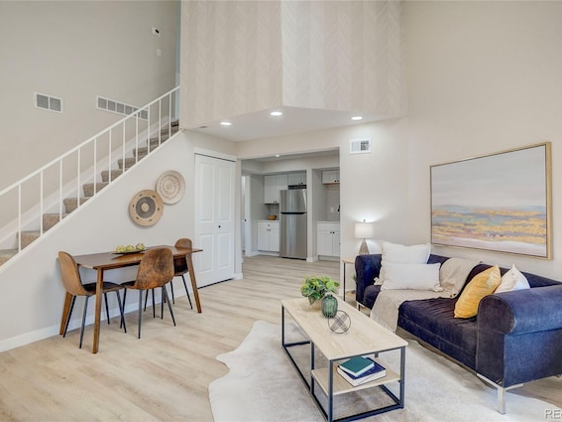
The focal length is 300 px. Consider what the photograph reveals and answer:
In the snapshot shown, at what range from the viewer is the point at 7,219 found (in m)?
3.69

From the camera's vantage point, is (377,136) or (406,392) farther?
(377,136)

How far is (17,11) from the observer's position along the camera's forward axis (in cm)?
379

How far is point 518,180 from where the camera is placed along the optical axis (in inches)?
104

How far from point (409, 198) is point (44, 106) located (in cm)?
502

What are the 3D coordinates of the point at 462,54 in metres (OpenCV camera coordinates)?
(2.03, -1.75, 3.27)

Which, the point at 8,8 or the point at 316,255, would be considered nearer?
the point at 8,8

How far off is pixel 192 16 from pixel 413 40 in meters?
3.10

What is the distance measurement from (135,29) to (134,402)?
554 centimetres

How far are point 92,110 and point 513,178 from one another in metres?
5.46

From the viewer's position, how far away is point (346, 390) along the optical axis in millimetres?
1786

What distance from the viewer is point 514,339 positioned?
1.87m

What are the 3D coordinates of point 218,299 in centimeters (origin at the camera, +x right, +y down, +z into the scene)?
(-89, 127, 434)

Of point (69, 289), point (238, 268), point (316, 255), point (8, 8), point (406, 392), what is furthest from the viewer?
point (316, 255)

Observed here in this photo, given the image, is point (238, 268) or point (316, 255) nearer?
point (238, 268)

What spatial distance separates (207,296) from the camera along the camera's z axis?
4.48 meters

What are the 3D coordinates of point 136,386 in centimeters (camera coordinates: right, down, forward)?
(-106, 129, 225)

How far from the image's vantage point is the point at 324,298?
2.32m

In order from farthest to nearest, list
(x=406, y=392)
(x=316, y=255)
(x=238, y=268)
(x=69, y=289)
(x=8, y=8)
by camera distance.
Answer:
(x=316, y=255), (x=238, y=268), (x=8, y=8), (x=69, y=289), (x=406, y=392)

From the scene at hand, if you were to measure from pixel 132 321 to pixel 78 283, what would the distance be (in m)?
0.92

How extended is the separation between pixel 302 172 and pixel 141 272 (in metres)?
5.36

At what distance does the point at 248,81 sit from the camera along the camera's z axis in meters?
3.80

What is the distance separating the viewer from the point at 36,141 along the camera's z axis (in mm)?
3981
